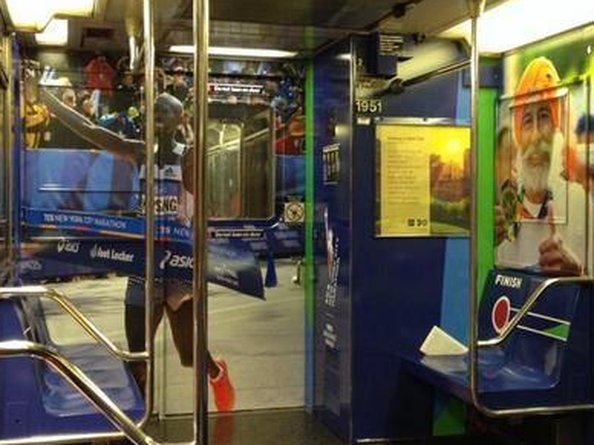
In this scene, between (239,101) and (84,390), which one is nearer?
(84,390)

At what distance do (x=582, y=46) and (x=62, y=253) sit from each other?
294 cm

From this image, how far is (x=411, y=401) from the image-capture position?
4446mm

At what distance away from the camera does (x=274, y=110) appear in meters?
5.09

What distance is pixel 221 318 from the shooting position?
5.04 metres

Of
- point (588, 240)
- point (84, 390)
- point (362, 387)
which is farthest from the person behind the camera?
point (362, 387)

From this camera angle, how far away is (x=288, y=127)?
16.8ft

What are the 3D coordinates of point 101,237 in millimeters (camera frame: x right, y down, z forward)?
(-1100, 86, 4771)

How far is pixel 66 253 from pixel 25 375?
1573mm

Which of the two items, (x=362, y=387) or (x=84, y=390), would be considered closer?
(x=84, y=390)

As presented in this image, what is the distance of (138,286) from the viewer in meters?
4.86

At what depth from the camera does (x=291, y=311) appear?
16.7ft

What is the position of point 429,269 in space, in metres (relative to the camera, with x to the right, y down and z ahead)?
(0.71, 0.25, 4.44)

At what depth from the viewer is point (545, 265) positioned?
4.09m

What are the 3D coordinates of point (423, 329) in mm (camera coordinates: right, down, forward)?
(675, 572, 4452)

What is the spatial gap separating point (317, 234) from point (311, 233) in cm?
13

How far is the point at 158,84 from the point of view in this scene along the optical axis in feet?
16.2

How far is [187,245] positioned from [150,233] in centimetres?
208

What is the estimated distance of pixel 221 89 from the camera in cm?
501

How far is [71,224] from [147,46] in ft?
7.70

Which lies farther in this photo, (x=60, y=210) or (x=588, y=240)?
(x=60, y=210)

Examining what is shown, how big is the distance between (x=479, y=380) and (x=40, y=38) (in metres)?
2.86

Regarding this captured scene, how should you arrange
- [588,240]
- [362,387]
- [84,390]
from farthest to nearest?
[362,387]
[588,240]
[84,390]
